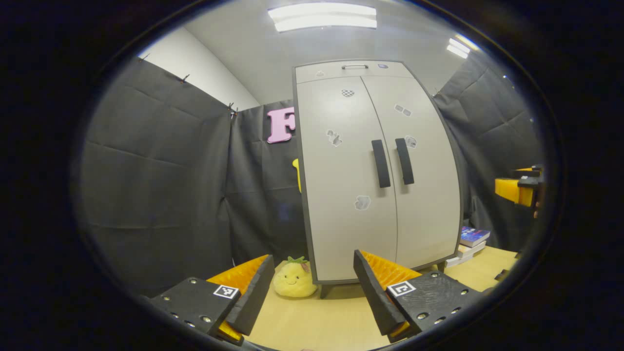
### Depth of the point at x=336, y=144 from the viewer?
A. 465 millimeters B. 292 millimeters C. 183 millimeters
A. 465 millimeters

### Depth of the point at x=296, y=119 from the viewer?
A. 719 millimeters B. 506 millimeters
B. 506 millimeters

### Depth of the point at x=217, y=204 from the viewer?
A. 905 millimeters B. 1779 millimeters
A. 905 millimeters

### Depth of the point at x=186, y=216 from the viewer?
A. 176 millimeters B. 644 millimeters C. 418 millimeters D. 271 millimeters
B. 644 millimeters

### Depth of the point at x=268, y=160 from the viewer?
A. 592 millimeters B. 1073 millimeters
B. 1073 millimeters

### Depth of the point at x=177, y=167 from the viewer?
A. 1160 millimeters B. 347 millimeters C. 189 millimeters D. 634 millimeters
D. 634 millimeters

